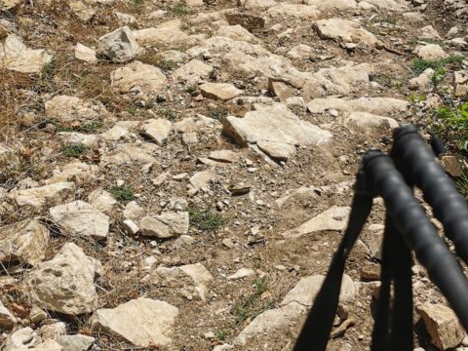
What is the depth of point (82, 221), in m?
3.516
